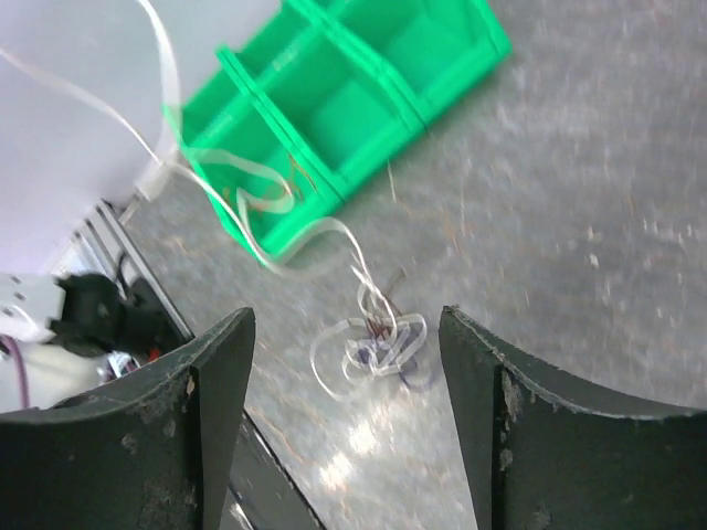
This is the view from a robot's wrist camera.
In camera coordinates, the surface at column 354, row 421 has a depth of 43.0 cm.
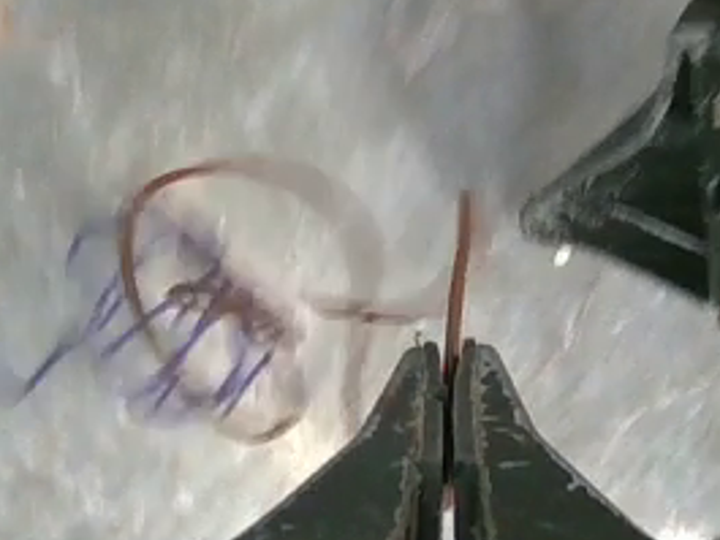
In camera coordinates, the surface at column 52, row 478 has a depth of 34.0 cm.
